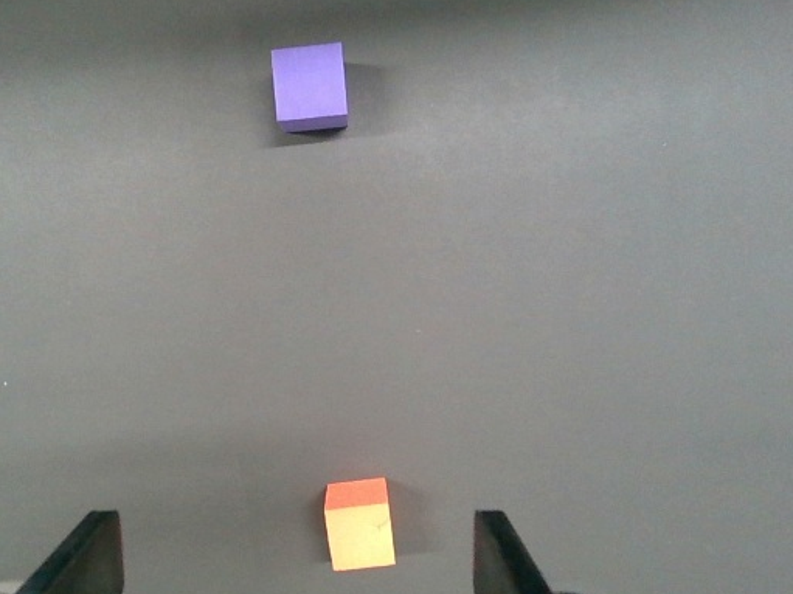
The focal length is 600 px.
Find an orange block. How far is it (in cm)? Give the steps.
Location: (357, 504)
Opposite edges: (353, 482), (363, 568)
Span in the image = √((363 - 353)² + (568 - 482)²) = 87 px
Actual span ≈ 8.1 cm
Distance from the camera = focal length × actual span / span in the image = 600 × 8.1 / 87 = 55.9 cm
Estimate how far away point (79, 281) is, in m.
0.609
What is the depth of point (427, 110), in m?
0.566
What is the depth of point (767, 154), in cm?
55.2
